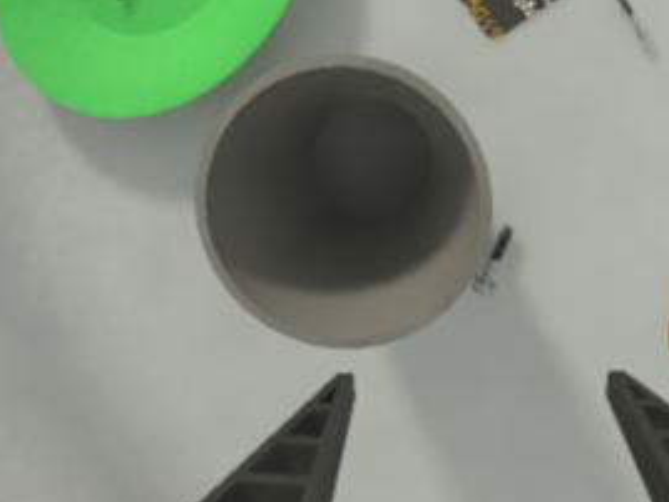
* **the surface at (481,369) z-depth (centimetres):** 26
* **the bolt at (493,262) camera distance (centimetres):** 23
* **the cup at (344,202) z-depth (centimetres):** 24
